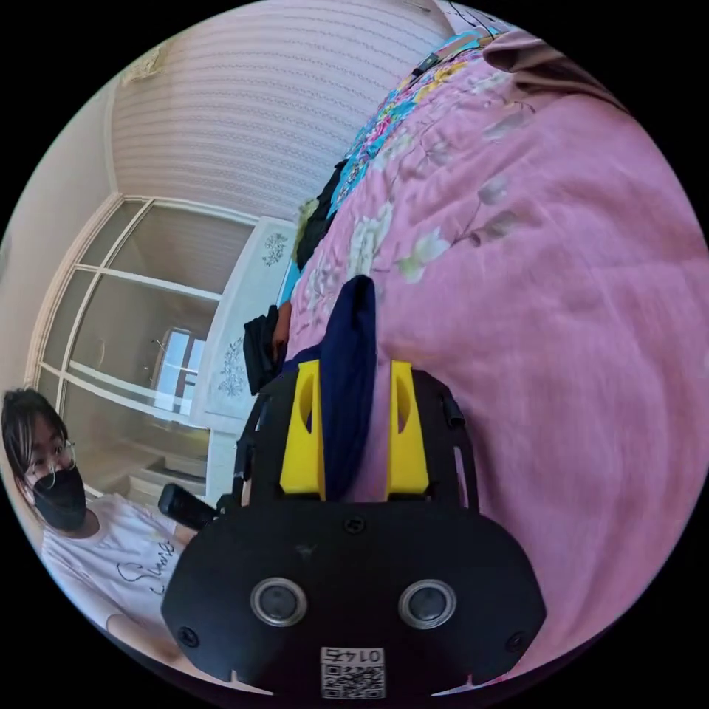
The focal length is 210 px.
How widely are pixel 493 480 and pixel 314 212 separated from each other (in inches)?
52.41

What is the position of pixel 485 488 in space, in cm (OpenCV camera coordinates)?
(6.8, 6.5, 8.1)

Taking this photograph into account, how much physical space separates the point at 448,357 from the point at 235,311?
1.625m

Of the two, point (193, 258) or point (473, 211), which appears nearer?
point (473, 211)

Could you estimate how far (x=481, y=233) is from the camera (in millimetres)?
108

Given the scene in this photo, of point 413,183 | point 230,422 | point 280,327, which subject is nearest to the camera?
point 413,183

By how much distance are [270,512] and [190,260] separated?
220.5cm

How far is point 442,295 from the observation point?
135 millimetres

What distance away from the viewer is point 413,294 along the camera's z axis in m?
0.162

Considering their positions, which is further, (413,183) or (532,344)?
(413,183)

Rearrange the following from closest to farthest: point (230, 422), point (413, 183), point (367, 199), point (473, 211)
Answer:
point (473, 211) < point (413, 183) < point (367, 199) < point (230, 422)

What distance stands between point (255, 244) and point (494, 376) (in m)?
2.030

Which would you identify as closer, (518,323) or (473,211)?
(518,323)

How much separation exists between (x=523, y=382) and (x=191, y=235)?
2440 mm

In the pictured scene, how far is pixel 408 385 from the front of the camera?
0.312 ft

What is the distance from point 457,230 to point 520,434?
5.71 inches

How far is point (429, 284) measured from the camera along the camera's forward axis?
0.148 m

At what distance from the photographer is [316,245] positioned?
81.7 cm

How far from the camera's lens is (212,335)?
1302 millimetres

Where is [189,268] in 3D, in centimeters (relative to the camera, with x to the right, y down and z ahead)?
(-144.9, -82.4, 140.0)

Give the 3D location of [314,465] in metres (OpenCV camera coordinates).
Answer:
(-0.013, 0.036, 0.065)

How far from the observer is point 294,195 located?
4.792 feet

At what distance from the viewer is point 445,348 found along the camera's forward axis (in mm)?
126
